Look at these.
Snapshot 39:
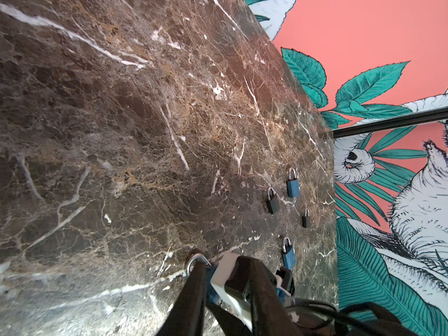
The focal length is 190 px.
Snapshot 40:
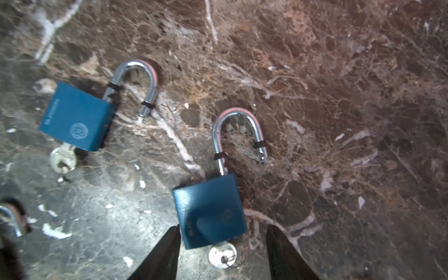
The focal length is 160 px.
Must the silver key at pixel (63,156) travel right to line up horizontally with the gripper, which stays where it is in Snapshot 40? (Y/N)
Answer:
Y
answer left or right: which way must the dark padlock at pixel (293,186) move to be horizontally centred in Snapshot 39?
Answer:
left
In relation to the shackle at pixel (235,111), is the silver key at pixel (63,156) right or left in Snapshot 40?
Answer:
left
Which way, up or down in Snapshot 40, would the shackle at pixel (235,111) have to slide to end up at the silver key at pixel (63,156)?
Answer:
down
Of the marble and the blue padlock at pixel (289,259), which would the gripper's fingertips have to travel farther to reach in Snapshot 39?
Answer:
blue padlock
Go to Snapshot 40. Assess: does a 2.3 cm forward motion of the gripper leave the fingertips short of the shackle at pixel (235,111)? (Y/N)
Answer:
Y
